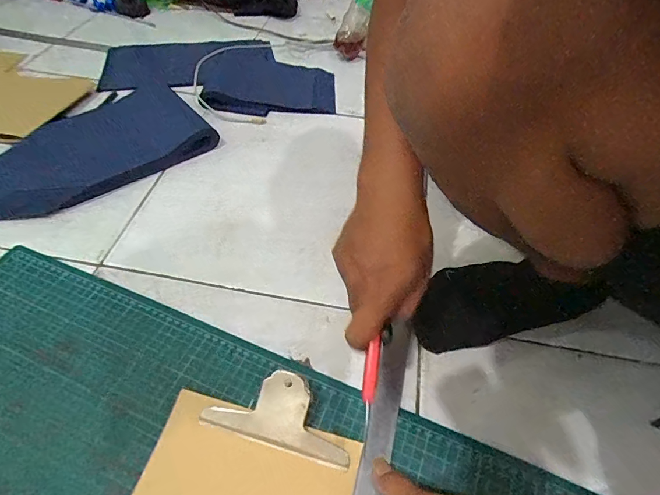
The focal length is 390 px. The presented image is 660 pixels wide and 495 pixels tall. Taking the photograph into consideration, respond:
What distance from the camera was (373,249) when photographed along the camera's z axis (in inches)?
12.75

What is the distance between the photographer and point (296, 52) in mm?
828

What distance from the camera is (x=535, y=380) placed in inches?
16.56

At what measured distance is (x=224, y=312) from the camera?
0.451 metres

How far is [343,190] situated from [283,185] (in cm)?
9.4

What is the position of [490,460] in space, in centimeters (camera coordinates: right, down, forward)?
(15.2, 20.1, 36.8)

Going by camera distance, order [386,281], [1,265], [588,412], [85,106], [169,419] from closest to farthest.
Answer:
[386,281]
[169,419]
[588,412]
[1,265]
[85,106]

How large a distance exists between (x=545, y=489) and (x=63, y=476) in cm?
42.7

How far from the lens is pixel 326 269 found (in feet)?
1.610

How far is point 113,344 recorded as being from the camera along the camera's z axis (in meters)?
0.417

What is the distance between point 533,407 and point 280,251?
337mm

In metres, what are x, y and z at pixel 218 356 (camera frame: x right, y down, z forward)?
(-0.119, 0.116, 0.418)

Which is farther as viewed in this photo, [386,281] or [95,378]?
[95,378]

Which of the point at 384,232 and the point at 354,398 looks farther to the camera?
the point at 354,398

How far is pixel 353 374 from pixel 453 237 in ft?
0.803

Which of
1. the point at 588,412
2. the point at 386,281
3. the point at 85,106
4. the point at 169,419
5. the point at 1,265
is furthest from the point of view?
the point at 85,106

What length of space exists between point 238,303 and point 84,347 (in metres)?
0.164

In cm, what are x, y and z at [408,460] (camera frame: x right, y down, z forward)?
(7.2, 19.7, 36.1)

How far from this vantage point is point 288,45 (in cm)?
83.7

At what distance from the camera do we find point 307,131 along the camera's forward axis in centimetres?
68.2

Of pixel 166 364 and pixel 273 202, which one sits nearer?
pixel 166 364

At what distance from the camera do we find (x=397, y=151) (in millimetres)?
313

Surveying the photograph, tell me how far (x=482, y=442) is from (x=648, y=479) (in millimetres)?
147
